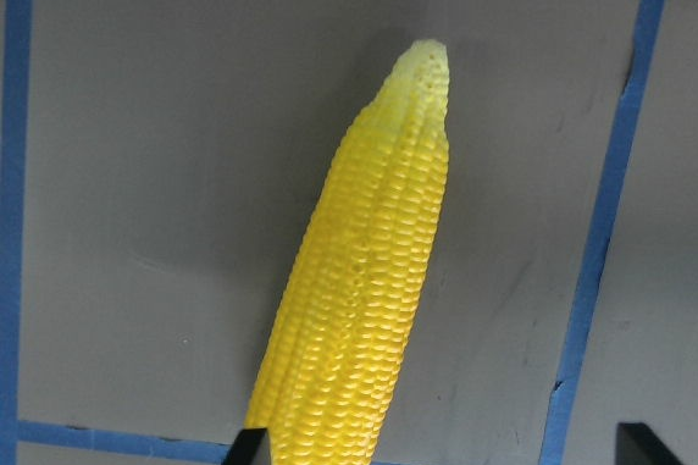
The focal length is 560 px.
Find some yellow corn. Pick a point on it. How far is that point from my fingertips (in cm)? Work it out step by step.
Where the fingertips would meet: at (437, 439), depth ≈ 16.0 cm
Yellow corn: at (332, 361), depth ≈ 19.6 cm
Forward = object depth − fingertip depth = 19.6 − 16.0 = 3.6 cm
Right of the fingertips ≈ -3.4 cm
Down from the fingertips ≈ -1.4 cm
Distance = √(forward² + right² + down²) = √(3.6² + (-3.4)² + (-1.4)²) = 5.1 cm
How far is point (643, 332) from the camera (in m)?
0.245
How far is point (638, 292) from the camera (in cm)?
24.1
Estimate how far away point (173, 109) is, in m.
0.217
